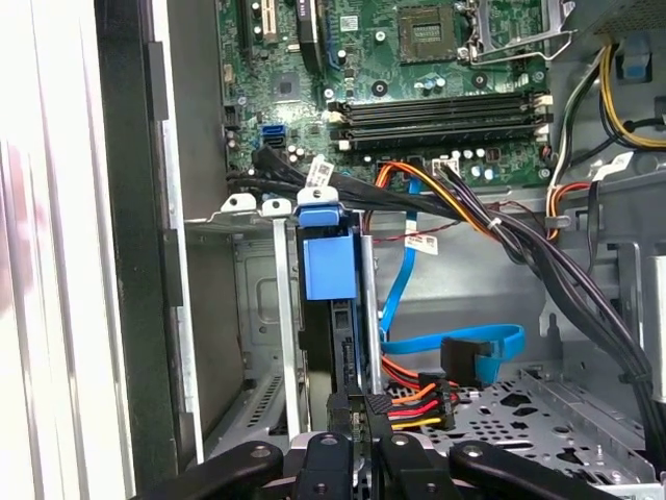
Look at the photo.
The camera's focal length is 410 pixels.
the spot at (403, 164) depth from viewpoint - 10.9 inches
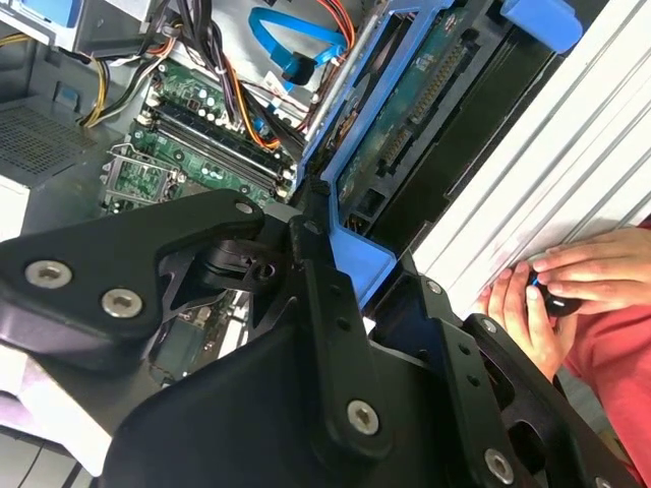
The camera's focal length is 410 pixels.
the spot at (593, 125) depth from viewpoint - 16.2 inches
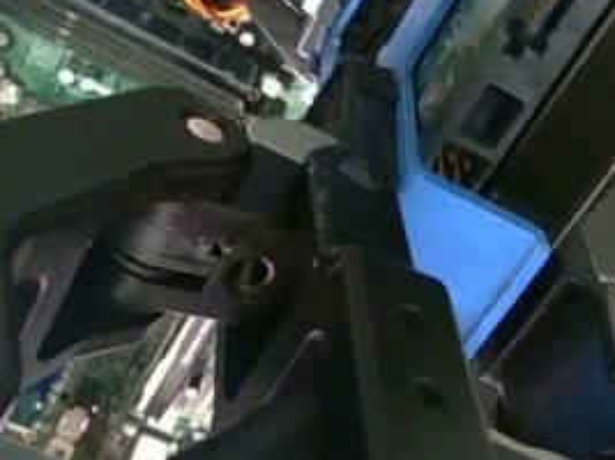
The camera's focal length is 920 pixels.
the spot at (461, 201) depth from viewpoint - 4.7 inches
